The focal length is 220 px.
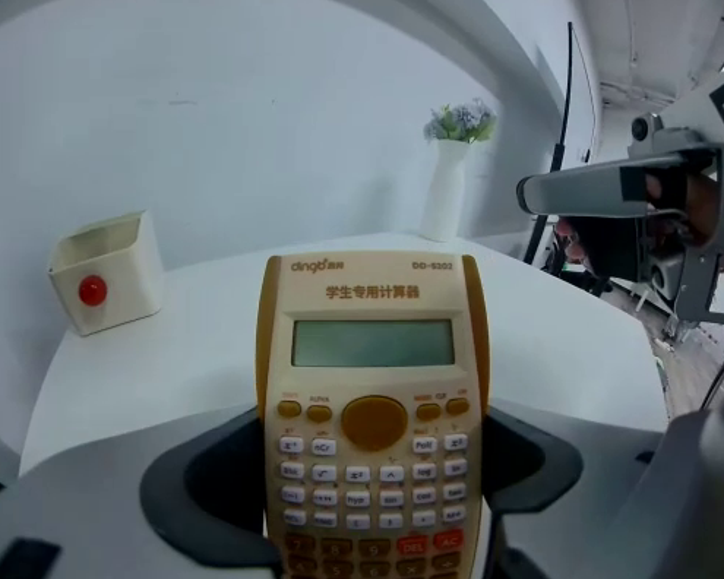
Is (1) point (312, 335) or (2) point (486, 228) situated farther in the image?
(2) point (486, 228)

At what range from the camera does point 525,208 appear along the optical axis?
117 mm

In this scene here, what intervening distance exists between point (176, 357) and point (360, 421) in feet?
0.66

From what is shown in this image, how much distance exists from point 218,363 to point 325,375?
157 mm

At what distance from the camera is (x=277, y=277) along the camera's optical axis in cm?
8.0

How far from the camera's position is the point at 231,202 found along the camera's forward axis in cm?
41.2

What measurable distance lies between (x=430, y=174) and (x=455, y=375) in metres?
0.80

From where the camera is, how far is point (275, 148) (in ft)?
1.35

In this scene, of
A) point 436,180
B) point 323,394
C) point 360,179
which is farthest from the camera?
point 360,179

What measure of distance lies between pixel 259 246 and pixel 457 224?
494 mm

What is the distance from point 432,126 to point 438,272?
54.3cm

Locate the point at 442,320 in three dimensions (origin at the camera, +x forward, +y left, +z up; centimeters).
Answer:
(6.9, -2.6, -1.0)

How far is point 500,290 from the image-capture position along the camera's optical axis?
33.5cm

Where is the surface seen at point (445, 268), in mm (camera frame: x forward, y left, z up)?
(74, -29, 8)

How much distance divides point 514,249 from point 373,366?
195.6 centimetres

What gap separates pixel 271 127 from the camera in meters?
0.39

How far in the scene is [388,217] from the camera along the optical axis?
0.68m

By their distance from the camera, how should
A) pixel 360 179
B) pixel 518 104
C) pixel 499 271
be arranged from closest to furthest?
pixel 499 271, pixel 360 179, pixel 518 104

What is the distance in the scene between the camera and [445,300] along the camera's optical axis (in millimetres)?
71

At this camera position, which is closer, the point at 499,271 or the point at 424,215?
the point at 499,271

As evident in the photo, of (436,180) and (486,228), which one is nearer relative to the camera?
(436,180)

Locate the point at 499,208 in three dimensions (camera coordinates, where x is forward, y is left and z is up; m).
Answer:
(1.138, -0.817, 0.488)

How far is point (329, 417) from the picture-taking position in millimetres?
64
